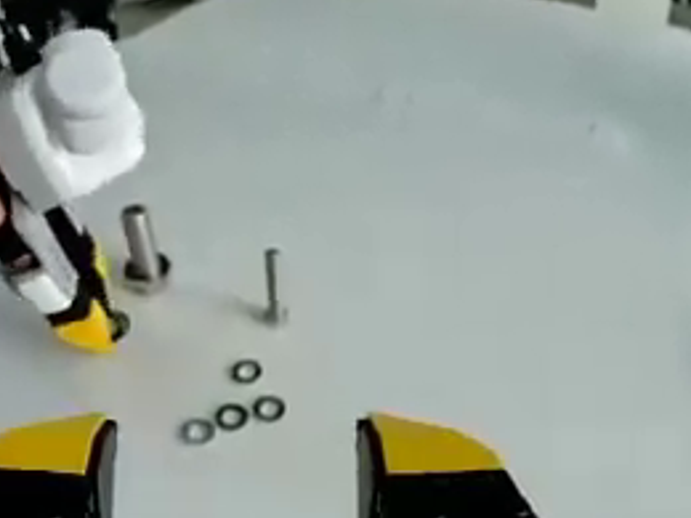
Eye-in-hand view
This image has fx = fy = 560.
[INFO] sensor-to-pixel (346, 365) distance: 34.5 cm
[INFO] true distance pixel (649, 290) to pixel (251, 394): 30.5 cm
[INFO] pixel (86, 298) distance from lens: 30.0 cm
[INFO] depth reading for pixel (314, 158): 52.7 cm
[INFO] estimated depth of pixel (649, 290): 39.5 cm
